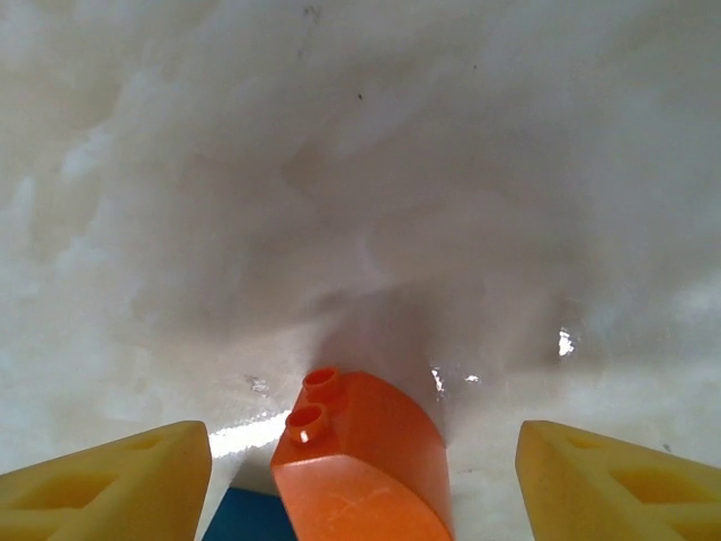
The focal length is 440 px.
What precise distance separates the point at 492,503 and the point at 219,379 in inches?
3.24

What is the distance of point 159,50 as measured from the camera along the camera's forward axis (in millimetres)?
96

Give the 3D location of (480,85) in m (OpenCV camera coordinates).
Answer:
(0.025, -0.039, 0.091)

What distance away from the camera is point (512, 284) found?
0.103 meters

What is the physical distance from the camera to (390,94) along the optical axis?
0.307ft

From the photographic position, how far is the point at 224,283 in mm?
110

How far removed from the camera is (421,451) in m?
0.100

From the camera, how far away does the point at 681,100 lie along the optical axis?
8.8 cm

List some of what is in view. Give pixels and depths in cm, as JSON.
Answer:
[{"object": "lone orange curved brick", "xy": [366, 462], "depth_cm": 8.4}, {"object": "blue brick", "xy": [250, 517], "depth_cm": 12.1}]

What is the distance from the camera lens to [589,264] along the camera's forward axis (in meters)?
0.100

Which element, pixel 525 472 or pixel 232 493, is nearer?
pixel 525 472

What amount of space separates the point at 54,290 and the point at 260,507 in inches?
3.21

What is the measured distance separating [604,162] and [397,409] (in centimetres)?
7.1

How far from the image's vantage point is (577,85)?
0.293 ft

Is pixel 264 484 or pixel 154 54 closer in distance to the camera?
pixel 154 54

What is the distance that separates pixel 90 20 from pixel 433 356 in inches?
4.28

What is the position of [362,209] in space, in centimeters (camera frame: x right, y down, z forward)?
(0.0, -1.5, 10.1)
